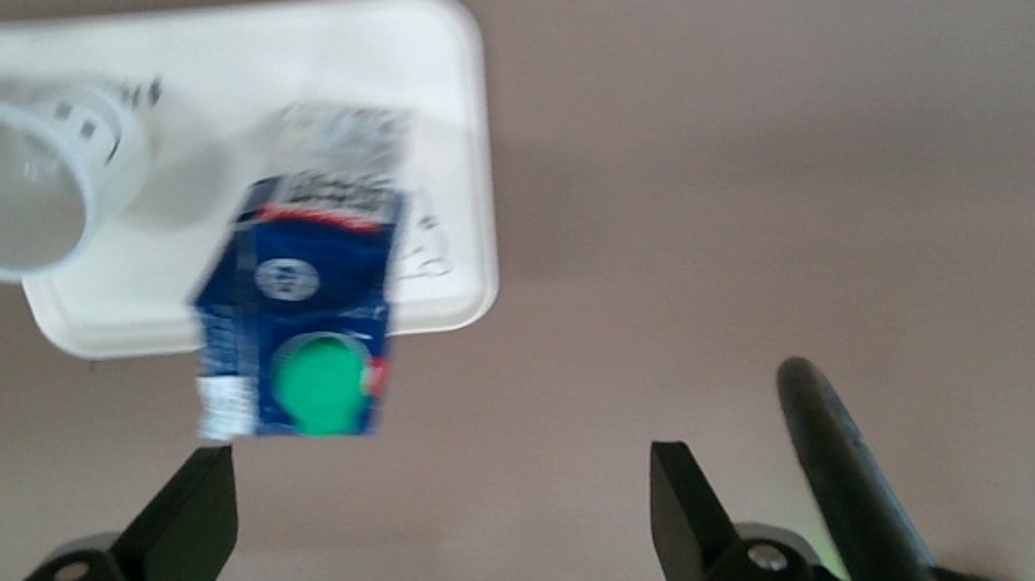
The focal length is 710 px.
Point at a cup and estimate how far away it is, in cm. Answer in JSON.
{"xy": [13, 181], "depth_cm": 41.9}
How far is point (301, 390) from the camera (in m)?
0.275
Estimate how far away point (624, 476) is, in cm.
54.4
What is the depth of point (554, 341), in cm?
49.5
